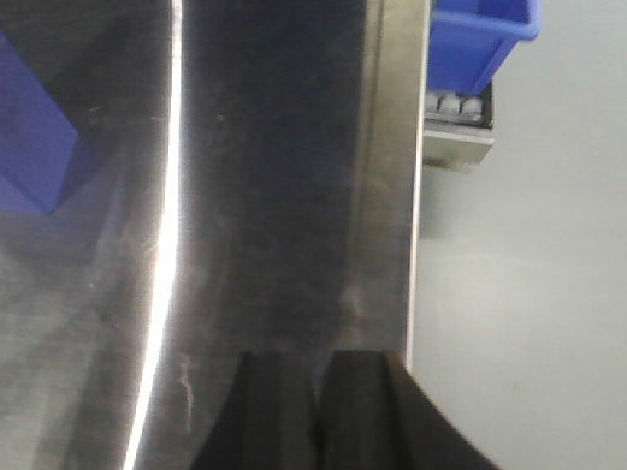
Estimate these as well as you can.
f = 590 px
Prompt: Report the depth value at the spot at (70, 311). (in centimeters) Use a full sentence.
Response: Looking through the camera, the spot at (70, 311) is about 25.0 cm away.

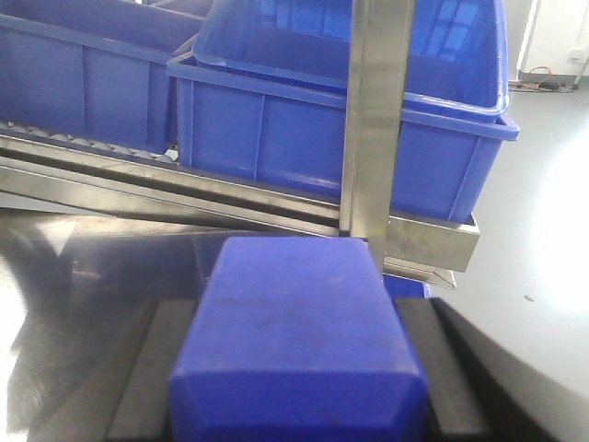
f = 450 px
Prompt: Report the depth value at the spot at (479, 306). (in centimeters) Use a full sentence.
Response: Looking through the camera, the spot at (479, 306) is about 158.6 cm away.

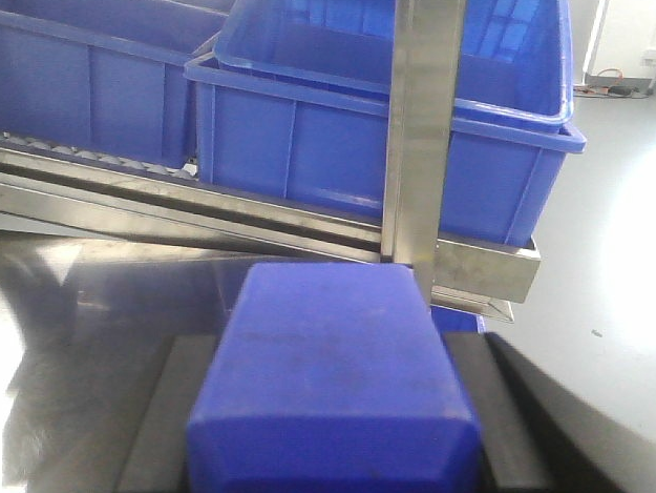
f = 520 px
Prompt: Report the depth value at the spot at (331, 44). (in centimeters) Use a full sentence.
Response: Looking through the camera, the spot at (331, 44) is about 85.2 cm away.

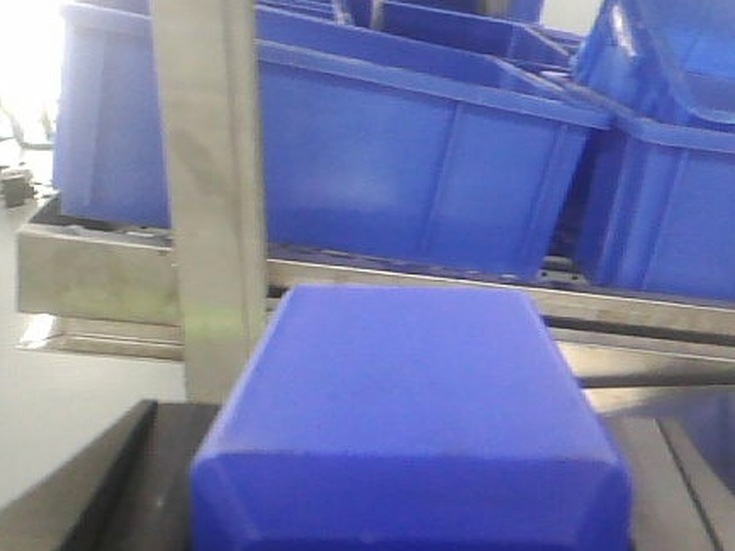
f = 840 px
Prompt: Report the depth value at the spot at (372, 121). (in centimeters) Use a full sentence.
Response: Looking through the camera, the spot at (372, 121) is about 71.2 cm away.

